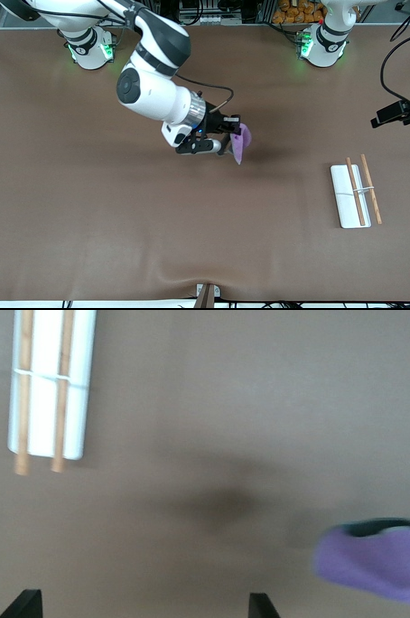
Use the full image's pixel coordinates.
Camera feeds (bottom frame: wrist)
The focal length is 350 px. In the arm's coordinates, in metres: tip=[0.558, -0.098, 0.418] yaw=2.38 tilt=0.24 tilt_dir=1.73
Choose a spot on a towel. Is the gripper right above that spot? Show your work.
Towel: at (396, 561)
Where the gripper would land: (111, 460)
Offset right in the picture ≈ 0.278 m
Offset up in the picture ≈ -0.072 m
Picture right, in the arm's axes = (cos(yaw), sin(yaw)) = (cos(2.38), sin(2.38)) = (-0.724, 0.690)
Picture up, in the arm's axes = (-sin(yaw), cos(yaw)) = (-0.690, -0.724)
Move = offset right * picture right + offset up * picture up = 0.278 * (-0.724, 0.690) + (-0.072) * (-0.690, -0.724) = (-0.152, 0.244) m
Goal = tip + move = (0.558, -0.098) + (-0.152, 0.244) = (0.406, 0.146) m
Length of the move = sqrt((-0.152)^2 + 0.244^2) = 0.287 m
Lined up (within 0.02 m)? 0.287 >= 0.02, so no
